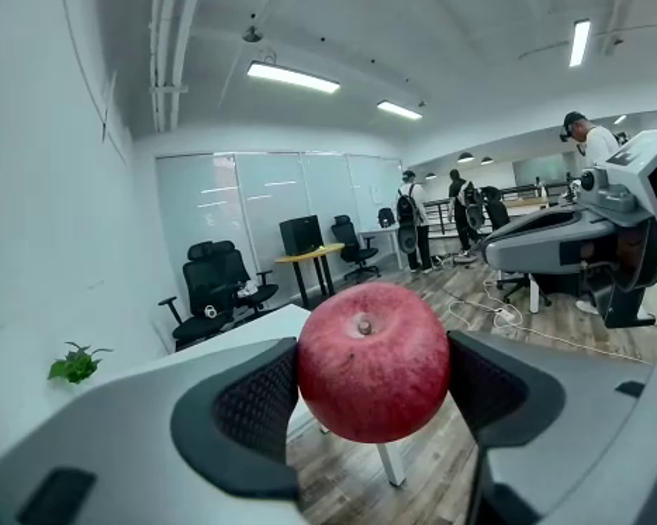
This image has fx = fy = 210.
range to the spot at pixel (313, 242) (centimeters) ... 295.1
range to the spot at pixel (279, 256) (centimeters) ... 332.5
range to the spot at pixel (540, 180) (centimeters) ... 352.3
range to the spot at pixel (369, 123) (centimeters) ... 424.4
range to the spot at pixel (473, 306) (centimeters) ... 178.0
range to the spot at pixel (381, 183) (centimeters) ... 456.3
